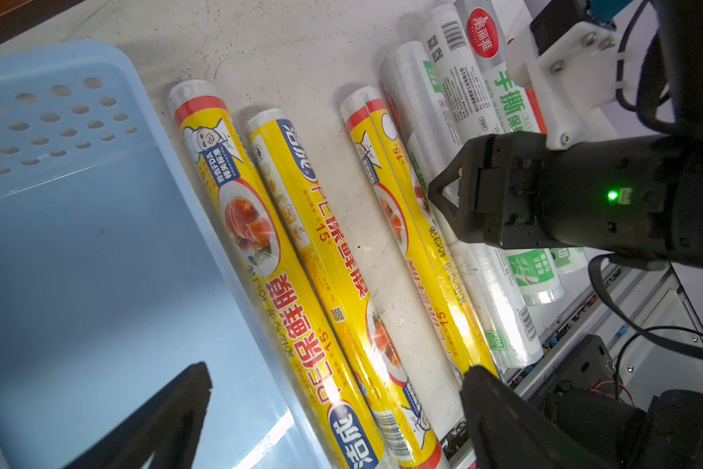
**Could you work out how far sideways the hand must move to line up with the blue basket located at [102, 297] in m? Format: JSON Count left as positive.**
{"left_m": 0.171}

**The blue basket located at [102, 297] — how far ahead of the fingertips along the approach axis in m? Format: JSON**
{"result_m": 0.086}

